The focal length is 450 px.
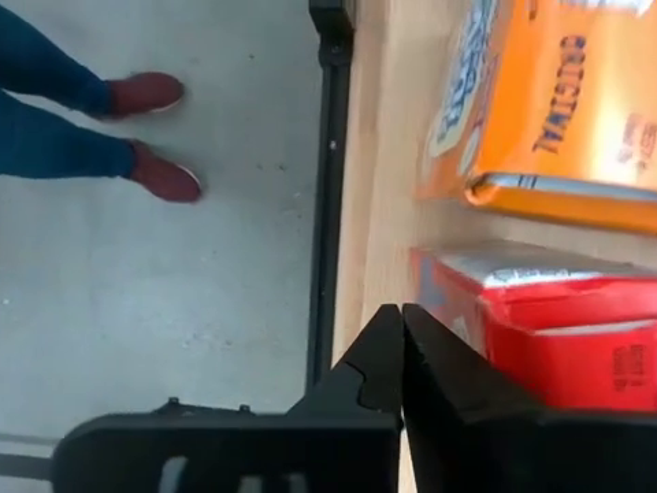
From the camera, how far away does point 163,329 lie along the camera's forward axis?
123.0 centimetres

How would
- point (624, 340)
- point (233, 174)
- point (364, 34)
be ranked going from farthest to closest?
1. point (233, 174)
2. point (364, 34)
3. point (624, 340)

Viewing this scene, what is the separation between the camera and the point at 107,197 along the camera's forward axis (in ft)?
3.984

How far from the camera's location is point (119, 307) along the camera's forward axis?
124.2 centimetres

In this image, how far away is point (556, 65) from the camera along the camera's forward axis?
0.206 ft

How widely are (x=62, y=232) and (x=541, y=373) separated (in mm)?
1398

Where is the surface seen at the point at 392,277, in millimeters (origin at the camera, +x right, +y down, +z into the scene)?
(28, 14, 194)

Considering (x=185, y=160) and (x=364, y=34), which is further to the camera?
(x=185, y=160)

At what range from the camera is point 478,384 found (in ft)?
0.212

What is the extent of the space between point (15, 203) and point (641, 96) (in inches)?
59.21

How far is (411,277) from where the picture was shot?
0.186 meters

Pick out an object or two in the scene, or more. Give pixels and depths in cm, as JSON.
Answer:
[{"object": "red box", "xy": [568, 322], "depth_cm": 8.1}]

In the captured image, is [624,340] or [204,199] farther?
[204,199]

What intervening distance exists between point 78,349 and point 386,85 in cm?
135.8

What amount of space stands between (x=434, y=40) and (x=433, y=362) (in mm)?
154

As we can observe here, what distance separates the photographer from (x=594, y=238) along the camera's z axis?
17.9cm

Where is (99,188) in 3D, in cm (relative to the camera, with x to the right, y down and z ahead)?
(-61.2, -15.5, 121.5)

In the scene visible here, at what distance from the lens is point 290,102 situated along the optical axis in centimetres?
111.2
